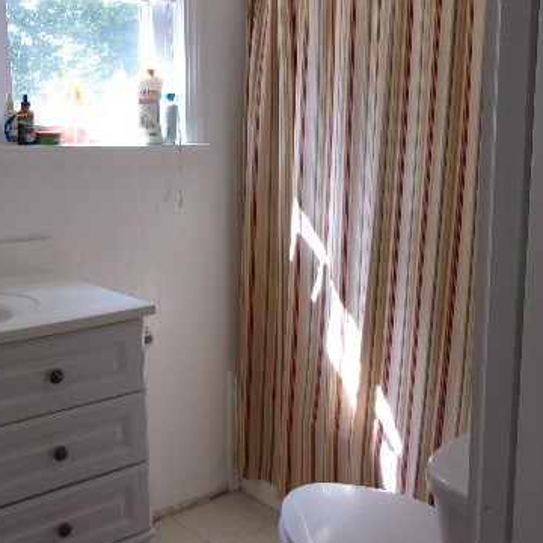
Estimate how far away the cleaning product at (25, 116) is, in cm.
195.0
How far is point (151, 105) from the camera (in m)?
2.20
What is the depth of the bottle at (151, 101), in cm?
221.9
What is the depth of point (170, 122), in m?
2.25
